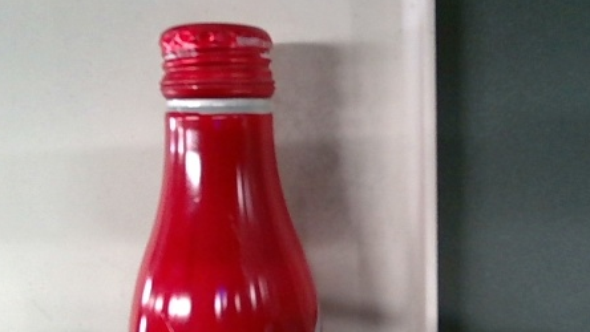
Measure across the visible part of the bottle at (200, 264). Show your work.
Real span ≈ 4.2 cm
Edges: (142, 264), (307, 264)
Span in the image = 307 - 142 = 165 px
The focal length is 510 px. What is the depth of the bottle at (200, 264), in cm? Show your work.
Distance = focal length * real span / span in the image = 510 * 4.2 / 165 = 13.0 cm
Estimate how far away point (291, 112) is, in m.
0.158
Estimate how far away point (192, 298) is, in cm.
12.1
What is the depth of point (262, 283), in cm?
12.4
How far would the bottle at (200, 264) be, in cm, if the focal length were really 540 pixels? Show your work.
Distance = focal length * real span / span in the image = 540 * 4.2 / 165 = 13.7 cm
